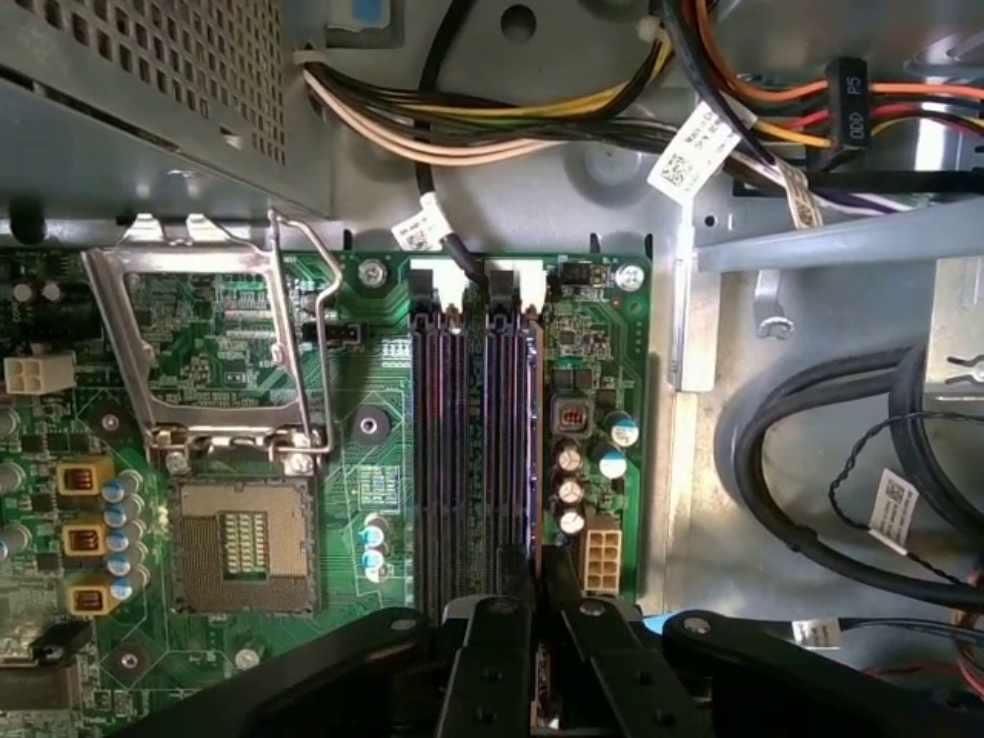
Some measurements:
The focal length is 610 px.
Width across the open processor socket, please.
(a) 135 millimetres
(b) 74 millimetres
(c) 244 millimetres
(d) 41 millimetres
d
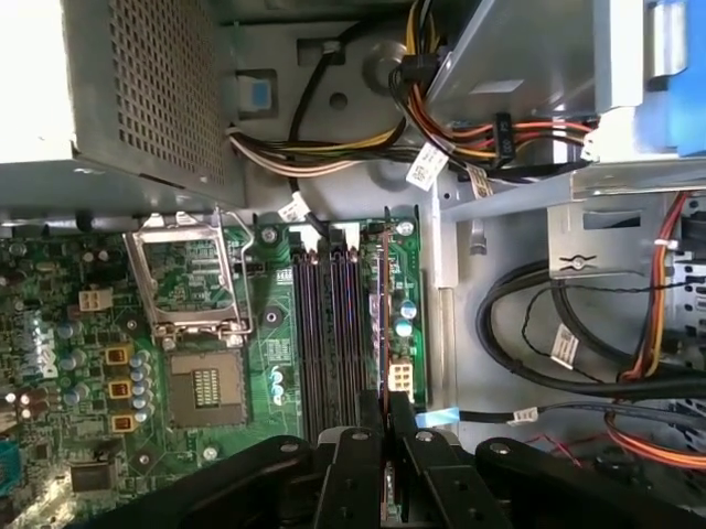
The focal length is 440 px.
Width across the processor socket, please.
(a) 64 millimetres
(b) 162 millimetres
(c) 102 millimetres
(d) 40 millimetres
d
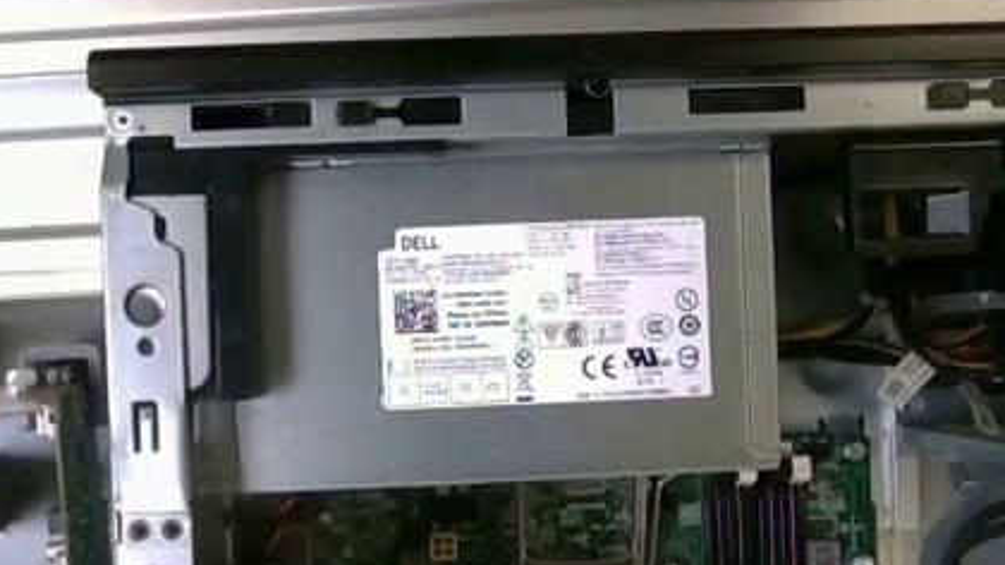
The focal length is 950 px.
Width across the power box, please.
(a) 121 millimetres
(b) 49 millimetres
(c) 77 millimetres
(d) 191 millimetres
c
